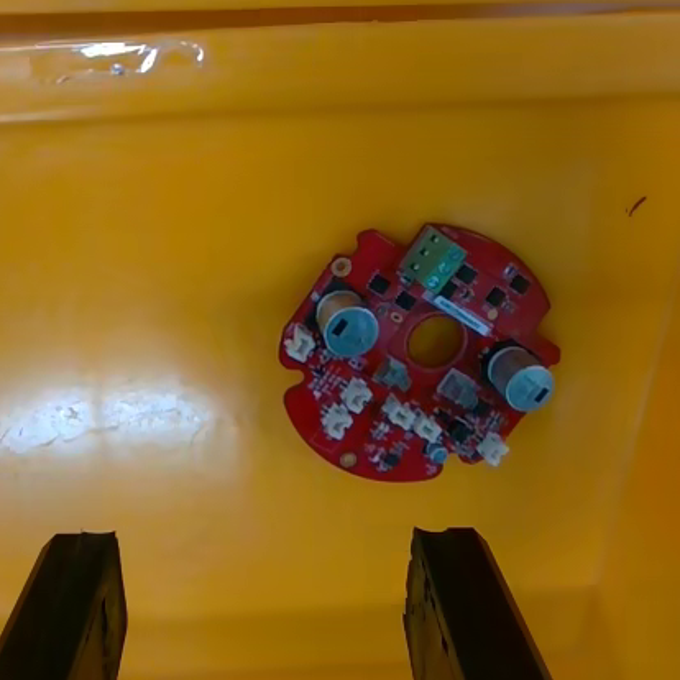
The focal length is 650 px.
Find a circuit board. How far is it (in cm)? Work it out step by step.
Position in the image: (418, 353)
Edge pixels: (286, 367), (545, 339)
Size in the image = sqrt((545 - 286)^2 + (367 - 339)^2) = 261 px
Actual size ≈ 8.7 cm
Depth = focal length * actual size / size in the image = 650 * 8.7 / 261 = 21.7 cm
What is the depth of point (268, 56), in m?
0.114
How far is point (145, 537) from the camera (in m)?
0.249
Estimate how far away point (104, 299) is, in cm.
20.6
